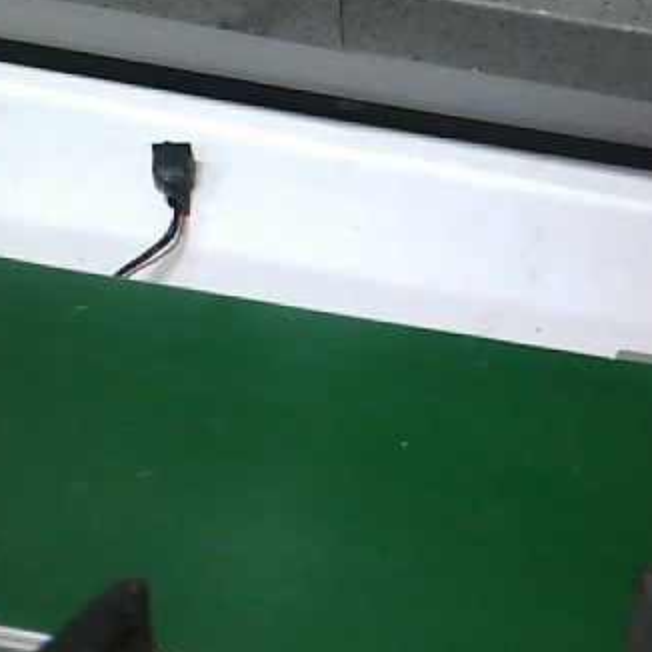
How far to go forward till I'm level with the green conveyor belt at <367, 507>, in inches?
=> 8.5 in.
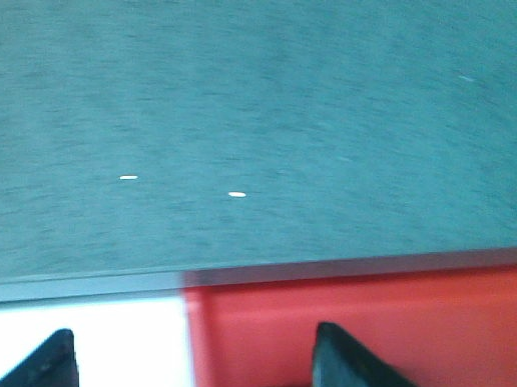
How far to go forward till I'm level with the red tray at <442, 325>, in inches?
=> 9.0 in.
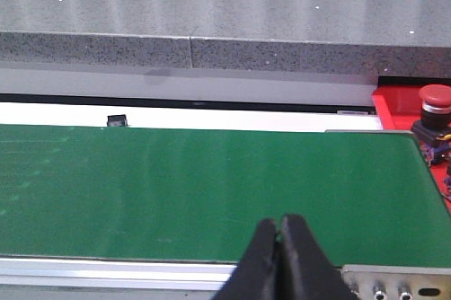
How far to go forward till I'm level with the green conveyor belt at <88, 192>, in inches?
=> 6.5 in.
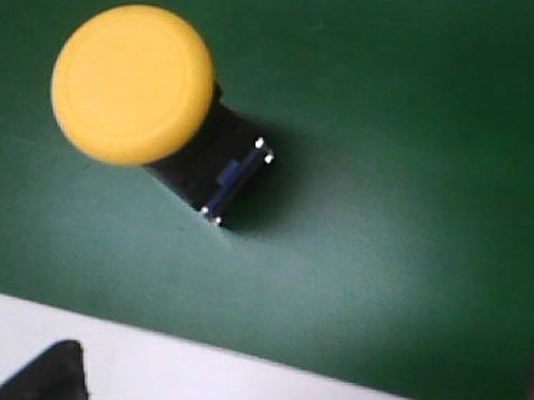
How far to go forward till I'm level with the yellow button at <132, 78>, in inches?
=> 2.2 in.
